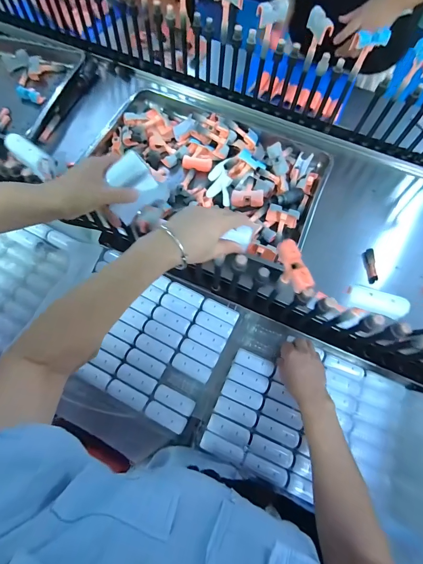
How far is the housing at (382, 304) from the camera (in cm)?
38.5
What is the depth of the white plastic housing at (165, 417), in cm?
52.0
